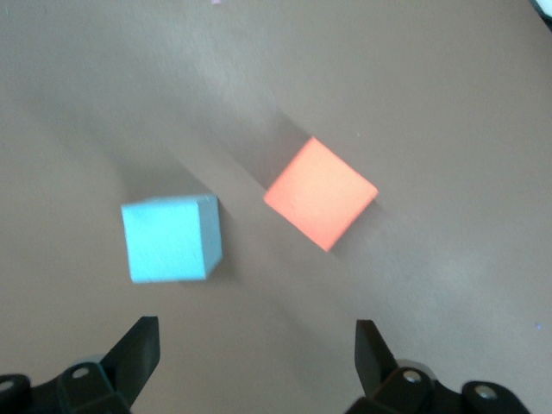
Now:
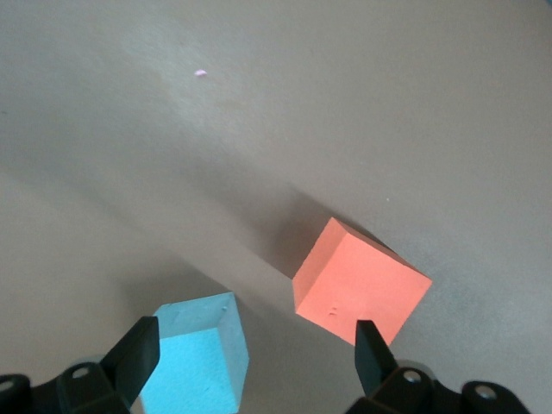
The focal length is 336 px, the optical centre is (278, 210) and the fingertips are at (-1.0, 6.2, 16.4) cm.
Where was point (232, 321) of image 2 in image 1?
[212, 213]
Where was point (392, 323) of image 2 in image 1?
[340, 222]
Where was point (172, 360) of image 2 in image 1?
[157, 225]
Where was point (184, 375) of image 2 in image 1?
[164, 241]
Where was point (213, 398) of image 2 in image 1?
[186, 263]
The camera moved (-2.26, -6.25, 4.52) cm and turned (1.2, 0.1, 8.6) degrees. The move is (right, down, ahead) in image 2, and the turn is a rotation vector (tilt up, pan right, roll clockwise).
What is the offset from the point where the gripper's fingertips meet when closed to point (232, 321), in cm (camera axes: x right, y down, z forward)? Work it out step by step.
Match in image 1: (212, 213)
Lens distortion: small
Without the rotation = (212, 213) rotated by (-1.2, -0.1, -8.6) degrees = (213, 230)
Shift in y = 230 - 321 = -91 px
Pixels from centre = 230 - 210 = 20 px
Depth = (focal length * move down - pixels from centre * move ahead) / shift = (336 * (-6.25) - 20 * 4.52) / (-91) = (-2100 - 90.4) / (-91) = -2190.4 / (-91) = 24.1 cm
Right of the camera = (x - centre x) * depth / focal length = (232 - 278) * 24.1 / 336 = -3.3 cm
Down from the camera = (y - centre y) * depth / focal length = (321 - 210) * 24.1 / 336 = 8.0 cm
From the fingertips = (right, down, depth) - fingertips = (-3.3, 8.0, 24.1) - (-1.0, 6.2, 16.4) = (-2.3, 1.8, 7.7) cm
Between the fingers? no
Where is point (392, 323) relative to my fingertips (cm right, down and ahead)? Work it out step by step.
Match in image 1: (340, 222)
Lens distortion: small
Without the rotation = (340, 222) rotated by (-1.2, -0.1, -8.6) degrees = (341, 220)
Shift in y = 220 - 323 = -103 px
Pixels from centre = 220 - 210 = 10 px
Depth = (focal length * move down - pixels from centre * move ahead) / shift = (336 * (-6.25) - 10 * 4.52) / (-103) = (-2100 - 45.2) / (-103) = -2145.2 / (-103) = 20.8 cm
Right of the camera = (x - centre x) * depth / focal length = (392 - 278) * 20.8 / 336 = 7.1 cm
Down from the camera = (y - centre y) * depth / focal length = (323 - 210) * 20.8 / 336 = 7.0 cm
From the fingertips = (right, down, depth) - fingertips = (7.1, 7.0, 20.8) - (-1.0, 6.2, 16.4) = (8.1, 0.8, 4.4) cm
Between the fingers? no
